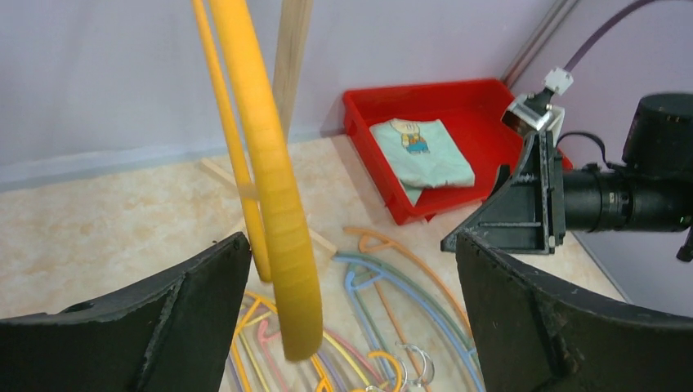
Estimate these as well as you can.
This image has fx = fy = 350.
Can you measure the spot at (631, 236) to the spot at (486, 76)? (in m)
0.464
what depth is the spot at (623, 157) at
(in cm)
30.6
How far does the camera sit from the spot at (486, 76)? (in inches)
33.4
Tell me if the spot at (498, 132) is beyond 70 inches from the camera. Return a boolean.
false
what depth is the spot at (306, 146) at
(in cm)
68.7
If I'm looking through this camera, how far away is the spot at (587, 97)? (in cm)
72.8
